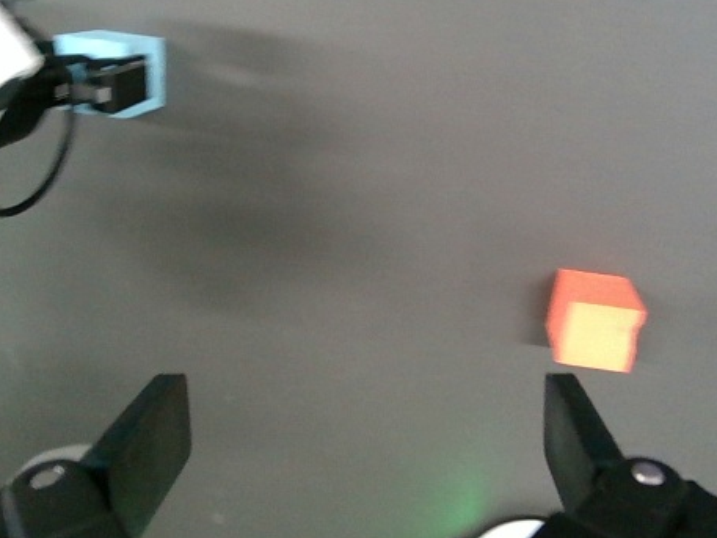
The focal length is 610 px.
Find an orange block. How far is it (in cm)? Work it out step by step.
Pixel: (598, 312)
Edges: (589, 366), (603, 274)
Size in the image = sqrt((603 - 589)^2 + (366 - 274)^2) = 93 px
True size: about 8.3 cm
Distance from the camera = focal length * true size / size in the image = 610 * 8.3 / 93 = 54.4 cm
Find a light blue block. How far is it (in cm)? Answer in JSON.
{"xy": [105, 41], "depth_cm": 50.1}
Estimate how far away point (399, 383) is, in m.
0.621
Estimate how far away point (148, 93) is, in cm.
46.3
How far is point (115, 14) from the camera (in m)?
0.528
